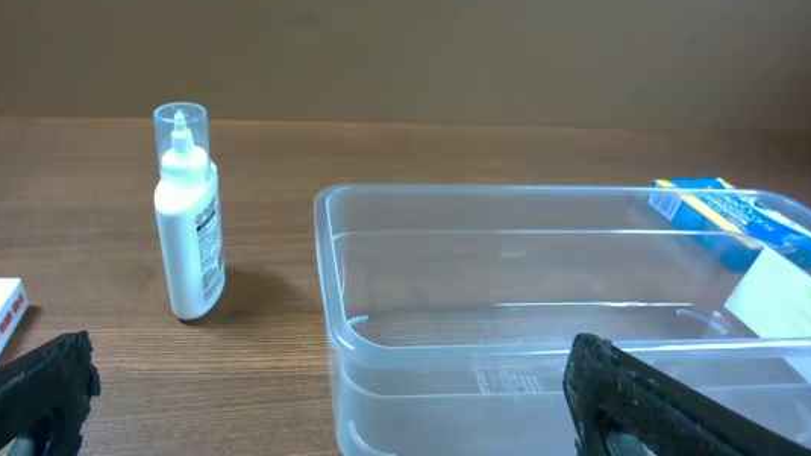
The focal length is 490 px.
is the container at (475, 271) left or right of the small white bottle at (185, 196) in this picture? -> Right
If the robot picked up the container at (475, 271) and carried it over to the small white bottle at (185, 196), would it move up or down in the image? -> Up
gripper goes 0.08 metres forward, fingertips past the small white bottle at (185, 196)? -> Nope
